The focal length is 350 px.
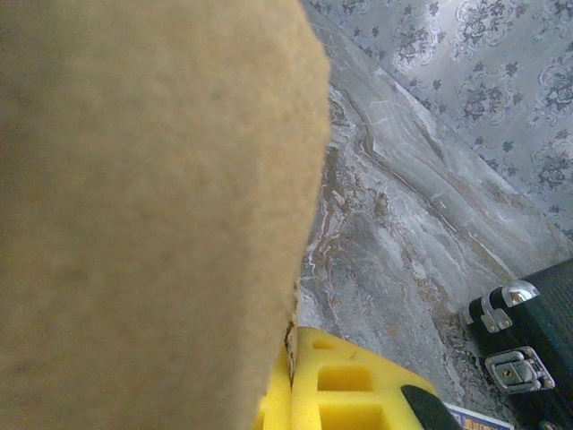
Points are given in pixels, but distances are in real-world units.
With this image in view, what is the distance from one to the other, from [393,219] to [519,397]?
0.529 ft

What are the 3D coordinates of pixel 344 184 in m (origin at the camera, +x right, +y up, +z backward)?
(0.053, 0.029, -0.330)

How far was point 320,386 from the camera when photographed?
0.230 ft

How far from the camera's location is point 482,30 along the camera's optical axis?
384mm

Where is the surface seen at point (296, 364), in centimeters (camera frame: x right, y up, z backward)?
(0.2, -3.1, -7.2)

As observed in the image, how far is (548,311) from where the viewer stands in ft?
0.743

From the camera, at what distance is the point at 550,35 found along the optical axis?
1.123ft

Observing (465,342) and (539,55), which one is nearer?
(465,342)

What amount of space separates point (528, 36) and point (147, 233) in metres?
0.449

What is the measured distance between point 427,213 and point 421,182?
1.56 inches

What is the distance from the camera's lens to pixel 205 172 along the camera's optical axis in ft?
0.156

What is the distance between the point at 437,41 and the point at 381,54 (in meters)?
0.082

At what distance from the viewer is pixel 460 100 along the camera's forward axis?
0.433 metres

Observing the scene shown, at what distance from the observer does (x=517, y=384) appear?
0.234m

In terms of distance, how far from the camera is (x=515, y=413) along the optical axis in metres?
0.250

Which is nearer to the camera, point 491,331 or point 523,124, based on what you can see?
point 491,331

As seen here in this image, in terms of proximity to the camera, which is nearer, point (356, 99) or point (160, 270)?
point (160, 270)
